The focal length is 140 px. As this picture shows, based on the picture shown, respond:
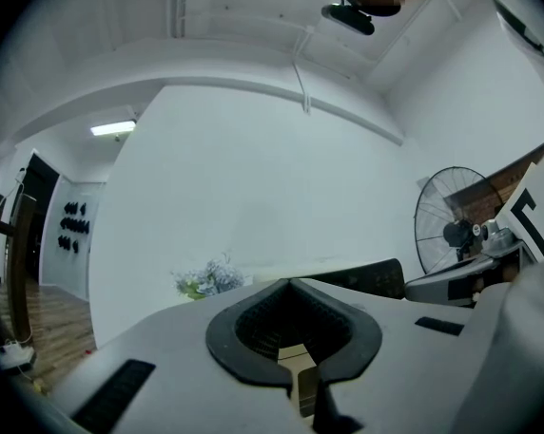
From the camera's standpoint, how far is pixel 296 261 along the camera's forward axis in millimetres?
532

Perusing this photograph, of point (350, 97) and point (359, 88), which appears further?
point (359, 88)

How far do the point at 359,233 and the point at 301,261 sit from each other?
0.35m

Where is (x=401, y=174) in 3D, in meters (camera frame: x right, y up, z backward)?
(1.121, 0.364, -0.934)

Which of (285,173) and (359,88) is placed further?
(359,88)

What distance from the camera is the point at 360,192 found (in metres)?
0.72

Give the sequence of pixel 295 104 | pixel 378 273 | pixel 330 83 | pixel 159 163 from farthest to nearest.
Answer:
pixel 330 83 > pixel 295 104 > pixel 159 163 > pixel 378 273

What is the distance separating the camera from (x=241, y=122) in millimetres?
664

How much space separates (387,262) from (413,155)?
5.539 ft

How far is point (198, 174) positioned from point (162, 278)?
408mm

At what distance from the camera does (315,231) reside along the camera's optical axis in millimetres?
588

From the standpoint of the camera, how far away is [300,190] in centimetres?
62.6

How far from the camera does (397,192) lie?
2.733 ft

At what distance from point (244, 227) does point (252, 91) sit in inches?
35.83

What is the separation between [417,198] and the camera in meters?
0.91

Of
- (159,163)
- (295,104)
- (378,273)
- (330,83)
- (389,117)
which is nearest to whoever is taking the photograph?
(378,273)

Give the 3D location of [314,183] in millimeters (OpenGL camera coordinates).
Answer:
(202, 160, -656)

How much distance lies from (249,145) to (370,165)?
0.81 m

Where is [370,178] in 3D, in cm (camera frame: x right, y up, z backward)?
(63.4, 25.0, -78.7)

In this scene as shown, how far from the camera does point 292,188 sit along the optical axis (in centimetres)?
61.9

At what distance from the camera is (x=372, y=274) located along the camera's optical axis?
0.18 m

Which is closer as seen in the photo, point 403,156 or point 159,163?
point 159,163

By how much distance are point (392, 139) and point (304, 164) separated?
1.24m
